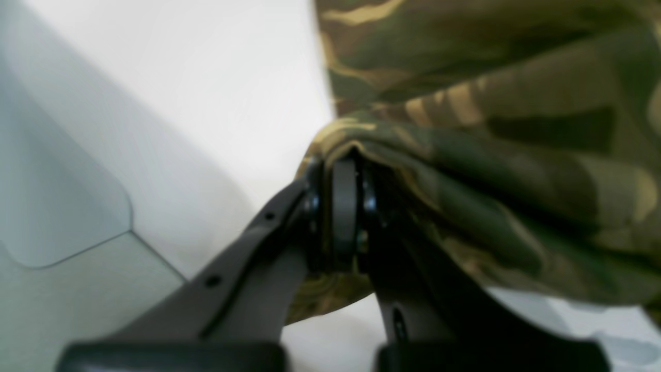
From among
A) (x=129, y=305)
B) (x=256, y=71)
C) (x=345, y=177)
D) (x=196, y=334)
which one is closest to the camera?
(x=196, y=334)

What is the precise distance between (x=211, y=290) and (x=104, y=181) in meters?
0.346

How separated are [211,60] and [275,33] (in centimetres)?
5.6

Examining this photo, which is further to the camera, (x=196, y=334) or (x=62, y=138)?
(x=62, y=138)

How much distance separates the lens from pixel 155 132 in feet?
0.794

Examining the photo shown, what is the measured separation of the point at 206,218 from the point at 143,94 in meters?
0.116

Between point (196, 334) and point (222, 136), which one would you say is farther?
point (222, 136)

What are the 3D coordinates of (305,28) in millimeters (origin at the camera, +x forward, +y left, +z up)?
(150, 16, 86)

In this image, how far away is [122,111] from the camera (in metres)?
0.251

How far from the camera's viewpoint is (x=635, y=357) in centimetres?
14.1

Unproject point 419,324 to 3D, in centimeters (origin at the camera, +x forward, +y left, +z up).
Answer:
(6.5, -1.9, -3.1)

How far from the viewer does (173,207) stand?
0.904 feet

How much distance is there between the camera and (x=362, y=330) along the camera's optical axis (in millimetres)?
222

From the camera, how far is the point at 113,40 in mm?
220

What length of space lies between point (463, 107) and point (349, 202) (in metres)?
0.080

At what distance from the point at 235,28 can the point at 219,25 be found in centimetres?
1.3

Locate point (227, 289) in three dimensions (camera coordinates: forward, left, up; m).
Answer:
(0.059, 0.023, -0.021)

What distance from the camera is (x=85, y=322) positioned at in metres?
0.240

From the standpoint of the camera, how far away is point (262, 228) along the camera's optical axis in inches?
3.07

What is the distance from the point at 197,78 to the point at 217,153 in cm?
5.5

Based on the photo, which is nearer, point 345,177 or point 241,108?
point 345,177

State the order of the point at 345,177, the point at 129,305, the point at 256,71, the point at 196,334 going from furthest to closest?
the point at 129,305 > the point at 256,71 > the point at 345,177 > the point at 196,334

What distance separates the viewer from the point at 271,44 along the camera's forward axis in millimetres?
163
